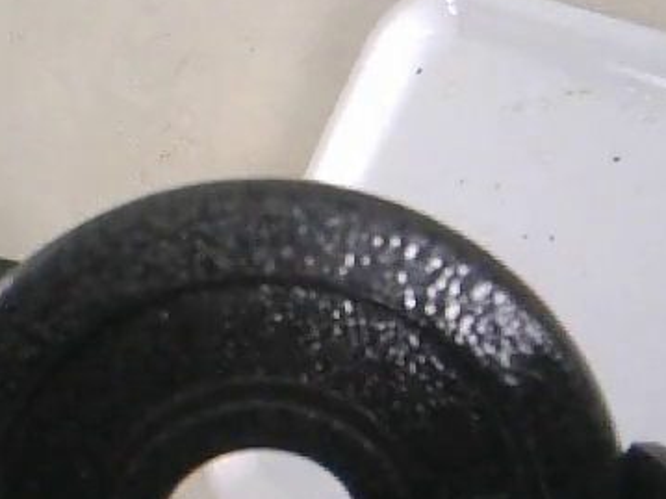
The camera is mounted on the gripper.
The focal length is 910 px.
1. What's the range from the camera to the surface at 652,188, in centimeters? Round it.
~26 centimeters
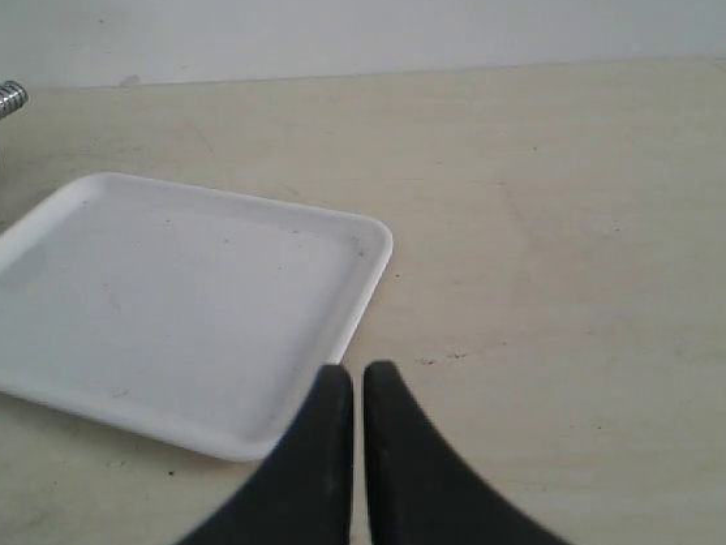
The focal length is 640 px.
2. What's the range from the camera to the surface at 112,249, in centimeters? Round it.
~44 centimeters
